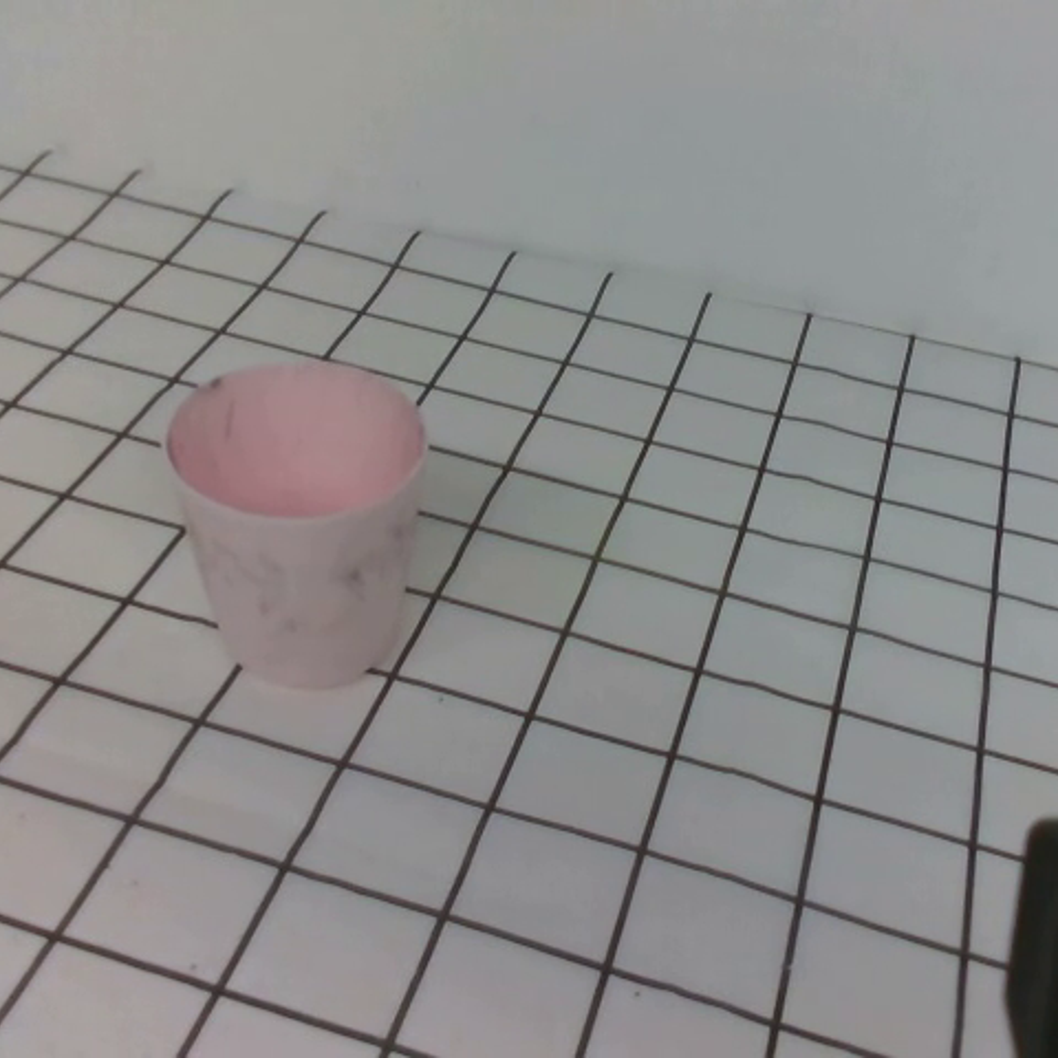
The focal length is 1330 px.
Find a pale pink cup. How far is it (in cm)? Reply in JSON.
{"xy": [298, 461], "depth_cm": 42.7}
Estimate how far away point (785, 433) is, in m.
0.551
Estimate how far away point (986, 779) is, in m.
0.433
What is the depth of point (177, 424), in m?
0.389
